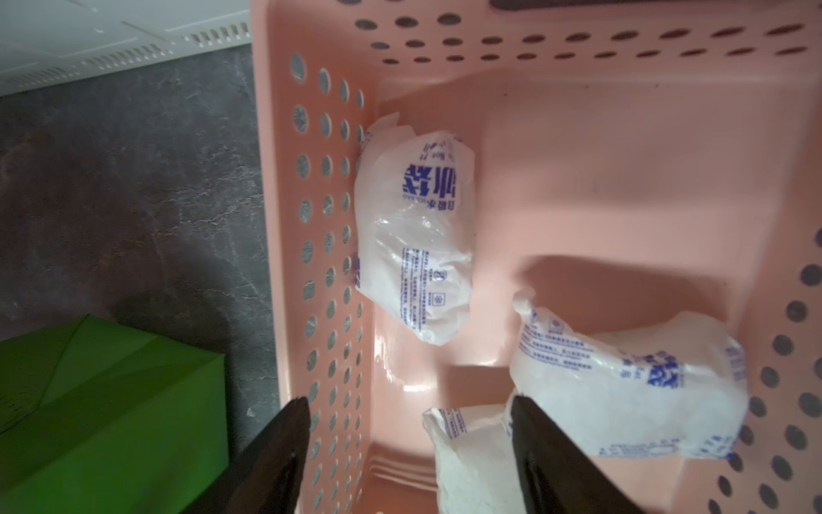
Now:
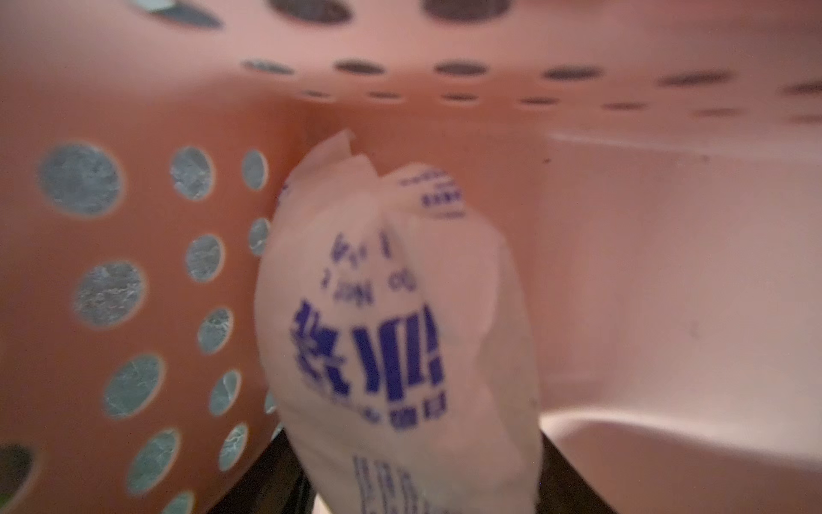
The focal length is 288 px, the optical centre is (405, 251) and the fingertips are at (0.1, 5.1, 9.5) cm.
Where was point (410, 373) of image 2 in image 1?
[447, 188]
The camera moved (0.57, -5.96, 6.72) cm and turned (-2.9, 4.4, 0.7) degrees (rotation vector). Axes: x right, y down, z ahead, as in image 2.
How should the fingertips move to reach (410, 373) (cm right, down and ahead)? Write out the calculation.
Same point in image 1: (447, 188)
Lens distortion: small, but non-square pixels can throw off triangulation
Estimated depth ≈ 5.6 cm
Right of the camera ≈ 0.1 cm
Down from the camera ≈ 2.2 cm
From the fingertips = (right, down, depth) - fingertips = (0.1, 2.2, 5.6) - (0.1, 5.1, 9.5) = (0.0, -2.9, -3.9) cm
Between the fingers? no
